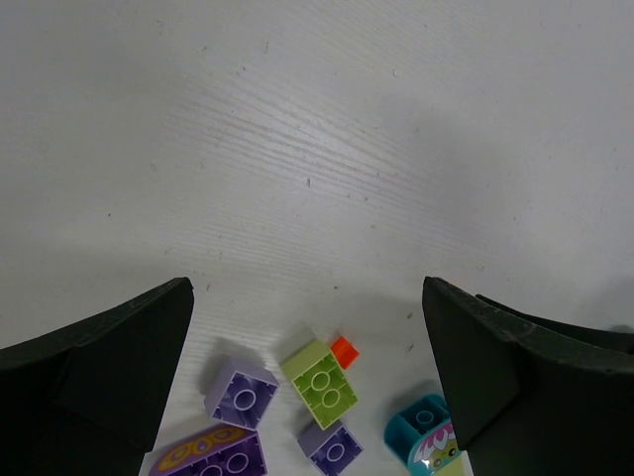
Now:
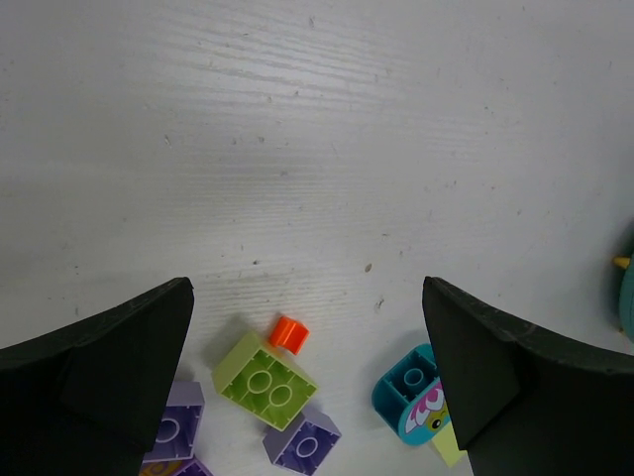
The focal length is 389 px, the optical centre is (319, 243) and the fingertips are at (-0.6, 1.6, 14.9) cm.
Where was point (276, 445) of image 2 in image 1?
[313, 443]
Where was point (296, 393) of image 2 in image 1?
[341, 400]
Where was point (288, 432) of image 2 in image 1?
[327, 433]
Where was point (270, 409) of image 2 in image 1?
[320, 407]
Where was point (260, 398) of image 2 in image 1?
[315, 395]
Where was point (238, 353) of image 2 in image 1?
[309, 353]
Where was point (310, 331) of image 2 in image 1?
[359, 354]
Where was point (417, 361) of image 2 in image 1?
[428, 405]
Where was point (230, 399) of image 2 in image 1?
[297, 388]
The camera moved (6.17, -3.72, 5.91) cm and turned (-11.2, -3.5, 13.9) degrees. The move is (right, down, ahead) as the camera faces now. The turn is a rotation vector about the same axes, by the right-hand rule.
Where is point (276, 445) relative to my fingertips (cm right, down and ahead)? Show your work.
Same point in image 1: (313, 443)
Lens distortion: small
Without the rotation = (313, 443) rotated by (11.2, 3.5, -13.9) degrees = (372, 349)
Parallax in x = 372 - 276 = 96 px
Pixels from centre = 372 - 319 = 53 px
Depth = (focal length * move right - pixels from centre * move ahead) / parallax = (389 * 6.17 - 53 * 5.91) / 96 = (2400.13 - 313.23) / 96 = 2086.9 / 96 = 21.7 cm
Right of the camera = (x - centre x) * depth / focal length = (276 - 319) * 21.7 / 389 = -2.4 cm
Down from the camera = (y - centre y) * depth / focal length = (445 - 243) * 21.7 / 389 = 11.3 cm
From the fingertips = (right, down, depth) - fingertips = (-2.4, 11.3, 21.7) - (-0.6, 1.6, 14.9) = (-1.8, 9.7, 6.8) cm
Between the fingers? no
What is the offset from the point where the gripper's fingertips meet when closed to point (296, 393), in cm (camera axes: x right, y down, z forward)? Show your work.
Same point in image 1: (341, 400)
Lens distortion: small
Without the rotation = (341, 400) rotated by (11.2, 3.5, -13.9) degrees = (389, 307)
Parallax in x = 389 - 296 = 93 px
Pixels from centre = 389 - 319 = 70 px
Depth = (focal length * move right - pixels from centre * move ahead) / parallax = (389 * 6.17 - 70 * 5.91) / 93 = (2400.13 - 413.7) / 93 = 1986.43 / 93 = 21.4 cm
Right of the camera = (x - centre x) * depth / focal length = (296 - 319) * 21.4 / 389 = -1.3 cm
Down from the camera = (y - centre y) * depth / focal length = (393 - 243) * 21.4 / 389 = 8.3 cm
From the fingertips = (right, down, depth) - fingertips = (-1.3, 8.3, 21.4) - (-0.6, 1.6, 14.9) = (-0.7, 6.7, 6.5) cm
Between the fingers? no
